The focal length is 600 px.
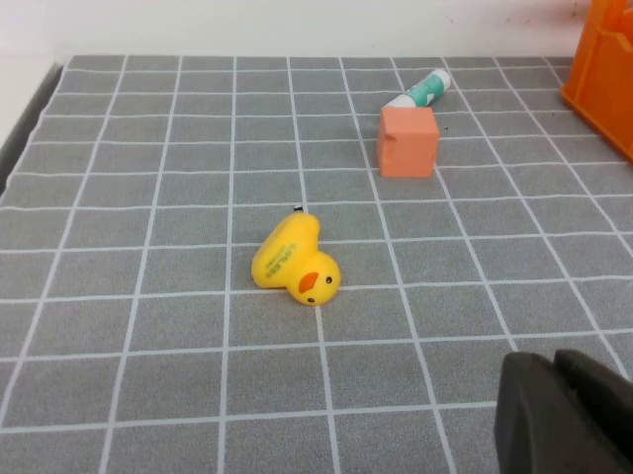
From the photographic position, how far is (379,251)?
371mm

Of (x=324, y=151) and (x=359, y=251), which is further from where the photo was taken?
(x=324, y=151)

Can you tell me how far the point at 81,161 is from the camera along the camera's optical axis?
43.9 centimetres

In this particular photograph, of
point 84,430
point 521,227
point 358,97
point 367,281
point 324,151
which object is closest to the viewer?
point 84,430

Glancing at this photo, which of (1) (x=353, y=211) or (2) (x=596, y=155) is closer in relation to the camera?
(1) (x=353, y=211)

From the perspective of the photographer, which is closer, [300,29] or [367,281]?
[367,281]

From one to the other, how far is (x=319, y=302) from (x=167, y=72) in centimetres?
32.3

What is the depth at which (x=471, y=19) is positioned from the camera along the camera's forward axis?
0.569m

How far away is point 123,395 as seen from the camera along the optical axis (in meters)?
0.288

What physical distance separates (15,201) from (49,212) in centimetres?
2.9

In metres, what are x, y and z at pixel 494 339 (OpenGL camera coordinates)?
(0.097, -0.050, -0.320)

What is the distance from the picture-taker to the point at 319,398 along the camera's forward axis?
0.289m

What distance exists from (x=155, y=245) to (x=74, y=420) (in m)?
0.124

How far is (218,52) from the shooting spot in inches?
22.97

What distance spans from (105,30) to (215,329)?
37.6 centimetres

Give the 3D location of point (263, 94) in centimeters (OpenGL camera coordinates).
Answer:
(-4.3, 13.3, -52.4)

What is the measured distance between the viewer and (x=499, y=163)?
0.448m

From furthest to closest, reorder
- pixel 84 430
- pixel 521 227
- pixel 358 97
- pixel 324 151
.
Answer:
1. pixel 358 97
2. pixel 324 151
3. pixel 521 227
4. pixel 84 430

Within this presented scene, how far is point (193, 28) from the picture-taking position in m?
0.567

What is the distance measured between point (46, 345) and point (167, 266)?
79mm

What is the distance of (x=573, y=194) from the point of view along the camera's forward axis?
1.381ft

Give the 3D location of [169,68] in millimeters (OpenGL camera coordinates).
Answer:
(-132, 165, -557)

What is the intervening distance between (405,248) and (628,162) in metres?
0.208
